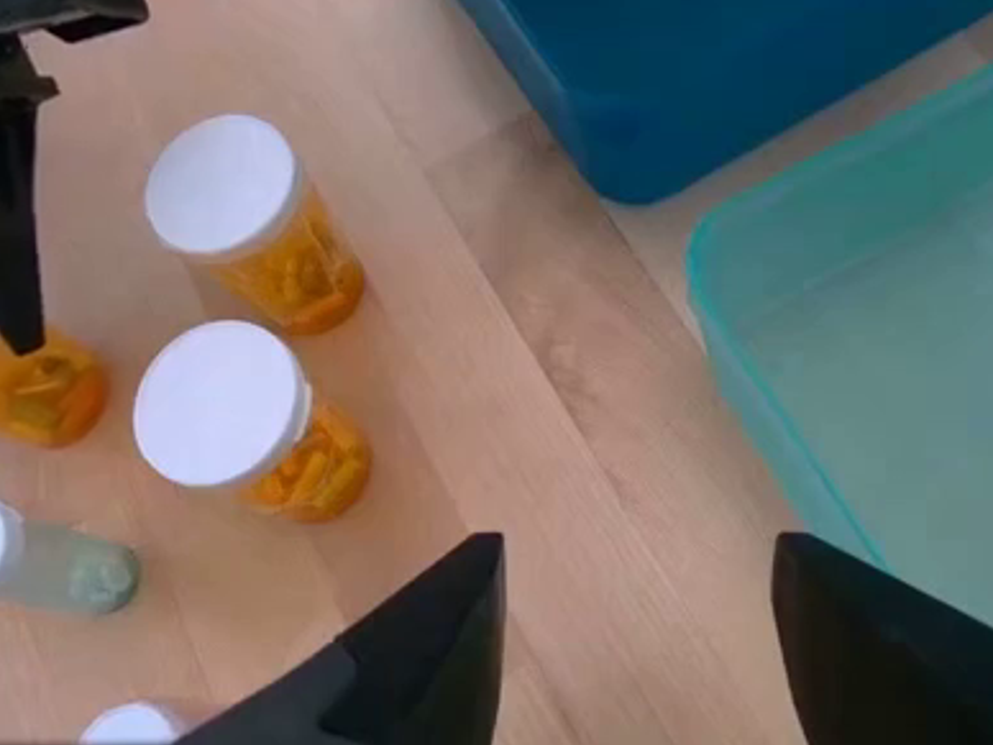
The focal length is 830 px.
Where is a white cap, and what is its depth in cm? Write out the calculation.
Location: (226, 398)
Edges: (158, 469), (285, 343)
Size in the image = sqrt((285 - 158)^2 + (469 - 343)^2) = 179 px
Real size ≈ 4.3 cm
Distance from the camera = focal length * real size / size in the image = 830 * 4.3 / 179 = 19.9 cm
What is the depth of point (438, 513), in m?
0.26
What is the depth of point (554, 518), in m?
0.25
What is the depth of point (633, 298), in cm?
26.9
